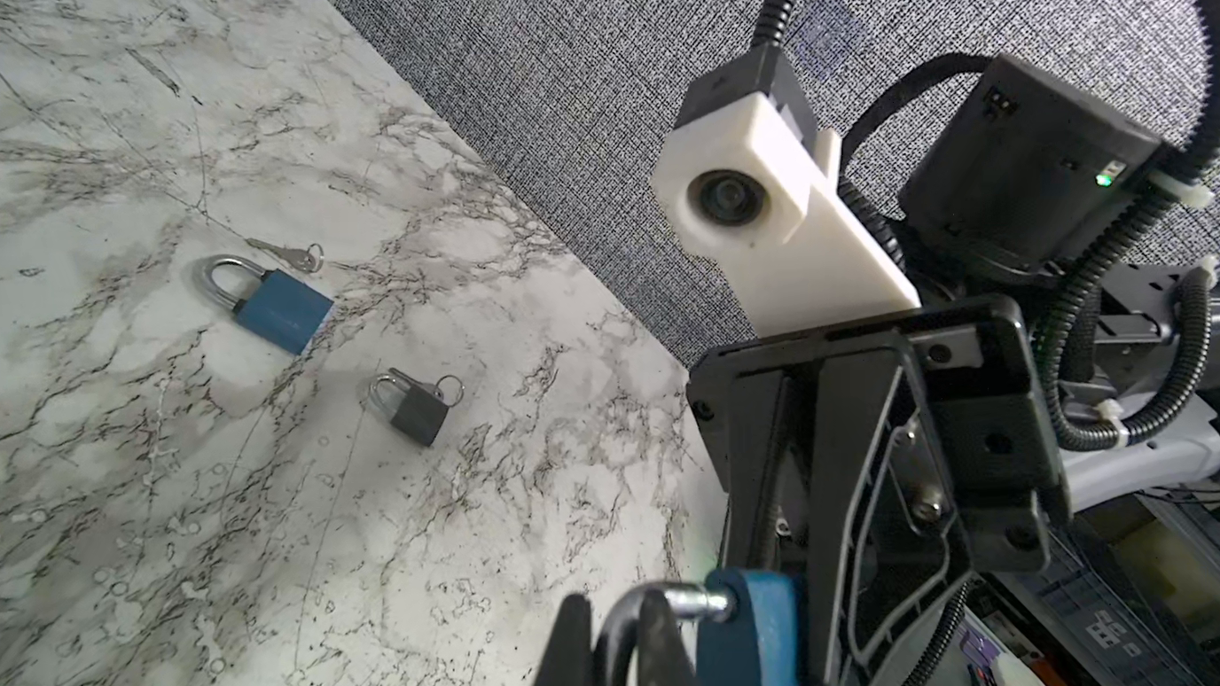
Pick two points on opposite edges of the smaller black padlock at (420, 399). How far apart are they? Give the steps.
Actual span ≈ 5.0 cm
Endpoints: (381, 374), (446, 415)
Span in pixels = sqrt((446 - 381)^2 + (415 - 374)^2) = 77 px
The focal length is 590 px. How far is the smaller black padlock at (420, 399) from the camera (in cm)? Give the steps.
Distance from the camera = focal length * actual span / span in pixels = 590 * 5.0 / 77 = 38.3 cm
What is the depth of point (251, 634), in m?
0.25
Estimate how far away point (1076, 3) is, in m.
0.56
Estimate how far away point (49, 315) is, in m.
0.28
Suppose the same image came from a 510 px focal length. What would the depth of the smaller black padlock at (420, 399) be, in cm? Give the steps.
Distance from the camera = focal length * actual span / span in pixels = 510 * 5.0 / 77 = 33.1 cm
